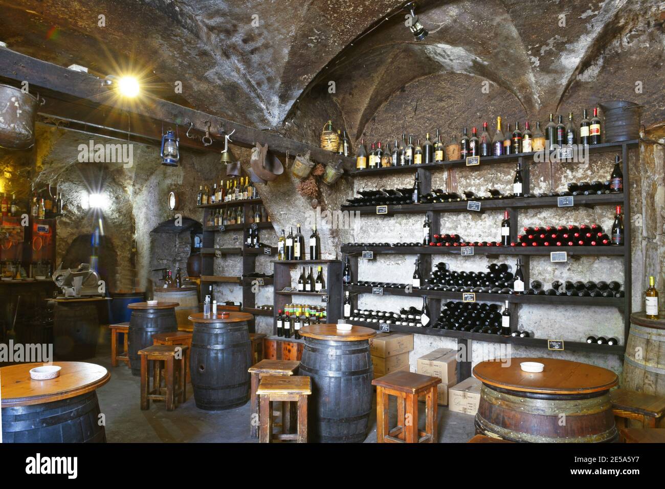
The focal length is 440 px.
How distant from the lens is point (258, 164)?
4.25 metres

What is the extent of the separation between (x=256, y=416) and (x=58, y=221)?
7.05 meters

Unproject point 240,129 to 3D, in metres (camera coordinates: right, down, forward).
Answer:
(-0.89, -1.12, 4.23)

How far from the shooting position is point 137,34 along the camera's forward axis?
373 centimetres

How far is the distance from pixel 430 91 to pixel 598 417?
412 cm

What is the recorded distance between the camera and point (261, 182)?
15.6 ft

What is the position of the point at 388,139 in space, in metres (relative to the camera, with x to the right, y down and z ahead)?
(0.72, -1.35, 5.64)

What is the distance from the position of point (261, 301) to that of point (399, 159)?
302 cm

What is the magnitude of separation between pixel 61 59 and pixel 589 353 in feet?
20.6

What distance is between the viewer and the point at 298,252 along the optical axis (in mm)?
5586

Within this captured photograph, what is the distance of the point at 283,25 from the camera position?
3855mm

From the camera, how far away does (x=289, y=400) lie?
308cm

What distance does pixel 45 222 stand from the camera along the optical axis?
7.55 meters

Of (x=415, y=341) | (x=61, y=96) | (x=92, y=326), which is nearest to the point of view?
(x=61, y=96)

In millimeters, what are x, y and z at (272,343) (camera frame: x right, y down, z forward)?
(-743, 1240, 5434)

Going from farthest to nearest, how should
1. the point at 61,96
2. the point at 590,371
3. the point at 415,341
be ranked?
1. the point at 415,341
2. the point at 61,96
3. the point at 590,371

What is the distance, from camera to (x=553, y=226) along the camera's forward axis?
4445 millimetres

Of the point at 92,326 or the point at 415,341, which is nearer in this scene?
the point at 415,341

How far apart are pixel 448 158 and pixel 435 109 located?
732 mm

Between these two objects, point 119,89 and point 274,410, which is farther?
point 274,410

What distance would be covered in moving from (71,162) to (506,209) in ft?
24.4

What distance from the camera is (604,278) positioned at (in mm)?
4184

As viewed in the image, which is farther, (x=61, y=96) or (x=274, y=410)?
(x=274, y=410)
